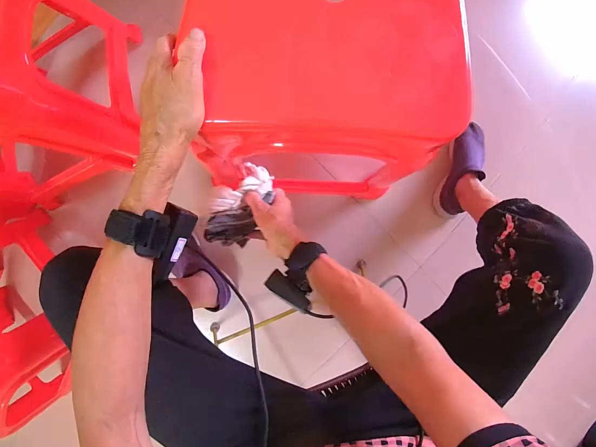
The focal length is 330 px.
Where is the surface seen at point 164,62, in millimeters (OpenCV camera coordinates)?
(-119, -140, 248)

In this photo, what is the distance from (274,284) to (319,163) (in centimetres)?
36.0

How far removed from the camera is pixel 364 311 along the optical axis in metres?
0.343

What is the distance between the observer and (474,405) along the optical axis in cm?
20.9

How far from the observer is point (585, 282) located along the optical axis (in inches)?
11.55

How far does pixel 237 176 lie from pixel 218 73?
0.928 ft

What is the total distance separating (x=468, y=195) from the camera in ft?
2.009

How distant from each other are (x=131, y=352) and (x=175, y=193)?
0.502 m

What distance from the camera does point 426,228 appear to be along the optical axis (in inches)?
29.00

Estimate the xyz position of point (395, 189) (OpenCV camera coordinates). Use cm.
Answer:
(21.8, -7.7, 72.5)

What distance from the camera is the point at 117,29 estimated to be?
1.777 ft

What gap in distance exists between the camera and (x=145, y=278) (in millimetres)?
243

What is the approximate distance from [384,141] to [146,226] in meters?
0.233

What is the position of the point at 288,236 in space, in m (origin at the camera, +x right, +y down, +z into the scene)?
(-0.013, 0.018, 0.450)

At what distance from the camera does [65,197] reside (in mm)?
673

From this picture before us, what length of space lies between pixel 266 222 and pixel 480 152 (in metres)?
0.530

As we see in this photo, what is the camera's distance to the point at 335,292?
0.382 metres
